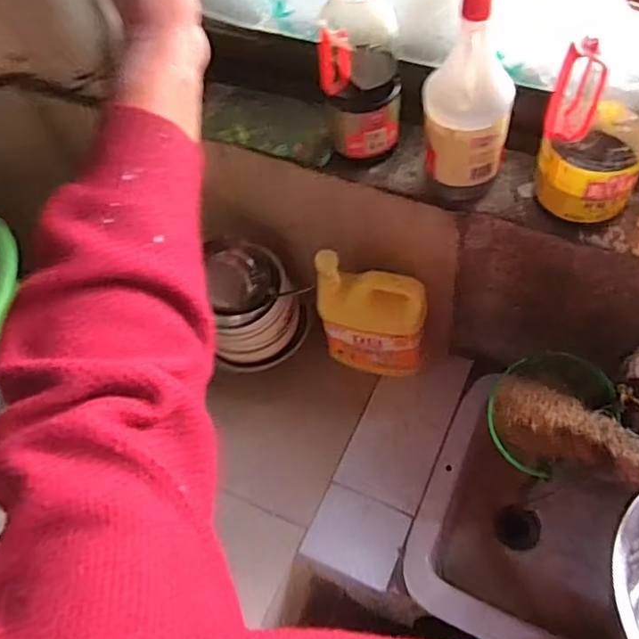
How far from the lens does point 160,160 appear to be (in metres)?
0.363

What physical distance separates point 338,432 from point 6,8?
2.388 feet

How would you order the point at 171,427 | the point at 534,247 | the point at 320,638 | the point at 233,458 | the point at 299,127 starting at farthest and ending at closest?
the point at 233,458, the point at 299,127, the point at 534,247, the point at 171,427, the point at 320,638

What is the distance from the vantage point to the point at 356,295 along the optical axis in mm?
716

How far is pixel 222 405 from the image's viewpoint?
2.810 feet

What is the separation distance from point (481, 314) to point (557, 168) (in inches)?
11.46

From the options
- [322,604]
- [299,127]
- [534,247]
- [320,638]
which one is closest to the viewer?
[320,638]

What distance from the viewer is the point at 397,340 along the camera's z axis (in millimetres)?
757

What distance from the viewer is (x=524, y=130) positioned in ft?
2.057

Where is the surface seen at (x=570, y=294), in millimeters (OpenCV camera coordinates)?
(316, -32, 672)

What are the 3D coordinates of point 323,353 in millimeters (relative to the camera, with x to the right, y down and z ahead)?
(12, 52, 898)

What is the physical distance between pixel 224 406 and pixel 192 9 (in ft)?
1.927

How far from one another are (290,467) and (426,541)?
23.5 cm

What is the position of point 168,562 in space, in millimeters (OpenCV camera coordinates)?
(-65, 107, 260)

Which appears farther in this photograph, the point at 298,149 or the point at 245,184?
the point at 245,184

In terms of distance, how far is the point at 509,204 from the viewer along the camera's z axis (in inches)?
23.53

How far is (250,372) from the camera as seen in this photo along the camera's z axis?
87.8cm

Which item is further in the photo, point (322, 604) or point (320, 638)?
point (322, 604)

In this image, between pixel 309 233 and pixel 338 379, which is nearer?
pixel 309 233

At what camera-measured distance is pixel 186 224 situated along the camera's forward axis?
1.251ft

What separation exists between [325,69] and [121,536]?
50.0 centimetres

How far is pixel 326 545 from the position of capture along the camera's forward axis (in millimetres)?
758

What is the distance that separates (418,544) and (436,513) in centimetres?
4.7
